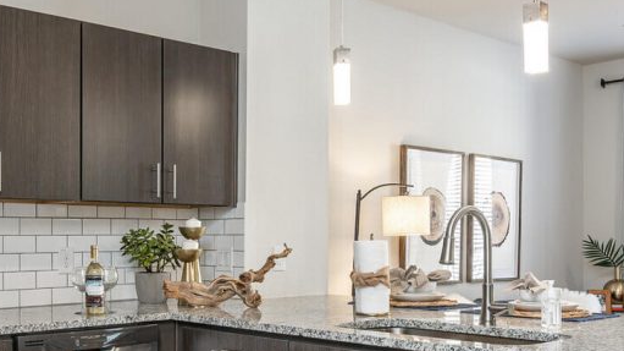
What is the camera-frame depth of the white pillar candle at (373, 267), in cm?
314.1
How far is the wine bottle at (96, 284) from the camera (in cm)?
342.2
